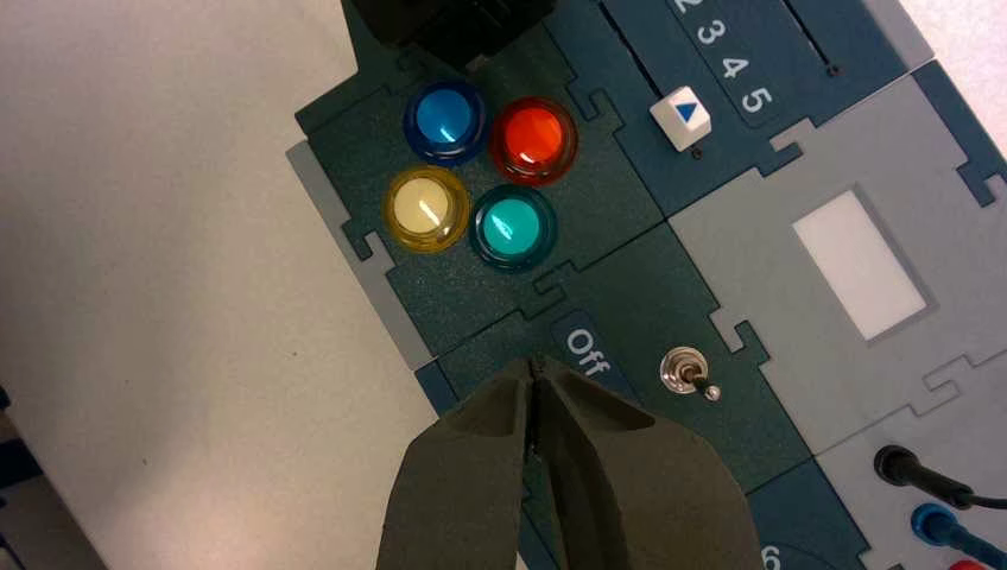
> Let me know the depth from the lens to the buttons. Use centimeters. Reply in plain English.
About 17.7 centimetres from the camera.
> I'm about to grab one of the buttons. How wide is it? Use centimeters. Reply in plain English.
It measures about 3.1 centimetres.
